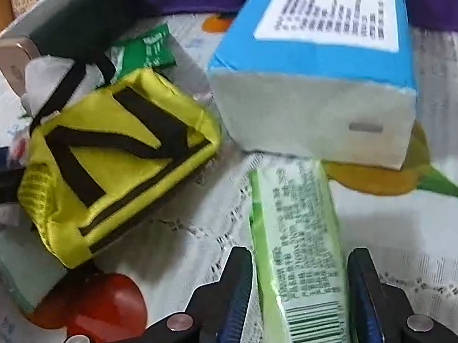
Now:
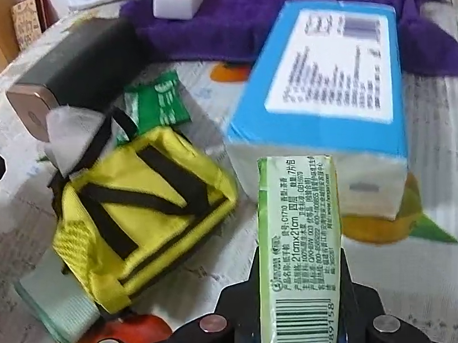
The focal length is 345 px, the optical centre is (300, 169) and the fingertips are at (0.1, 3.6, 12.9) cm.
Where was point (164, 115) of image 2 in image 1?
[149, 62]
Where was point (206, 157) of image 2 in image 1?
[187, 97]
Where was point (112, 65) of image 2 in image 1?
[100, 18]
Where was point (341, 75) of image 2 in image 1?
[341, 8]
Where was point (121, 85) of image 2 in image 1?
[109, 40]
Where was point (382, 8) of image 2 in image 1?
out of view
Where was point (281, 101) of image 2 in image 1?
[272, 30]
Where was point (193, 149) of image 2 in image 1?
[173, 88]
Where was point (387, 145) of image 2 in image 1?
[393, 75]
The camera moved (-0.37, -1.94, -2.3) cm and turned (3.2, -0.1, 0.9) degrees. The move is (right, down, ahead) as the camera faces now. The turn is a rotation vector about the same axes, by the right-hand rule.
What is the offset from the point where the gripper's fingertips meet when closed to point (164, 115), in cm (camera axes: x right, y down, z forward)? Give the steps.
Same point in image 1: (149, 62)
Lens distortion: too large to triangulate
Depth by eye: about 23.9 cm
Right of the camera: about -10.0 cm
Down from the camera: about -4.1 cm
Offset = (right, down, depth) - fingertips = (-10.0, -4.1, 23.9) - (0.1, 3.6, 12.9) = (-10.1, -7.7, 11.0) cm
If I closed now, would that point be between the fingertips? no
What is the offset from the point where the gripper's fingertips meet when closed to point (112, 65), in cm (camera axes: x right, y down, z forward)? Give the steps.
Same point in image 1: (100, 18)
Lens distortion: too large to triangulate
Depth by eye: about 27.1 cm
Right of the camera: about -17.2 cm
Down from the camera: about -9.6 cm
Offset = (right, down, depth) - fingertips = (-17.2, -9.6, 27.1) - (0.1, 3.6, 12.9) = (-17.3, -13.2, 14.2) cm
If I closed now, would that point be between the fingertips? no
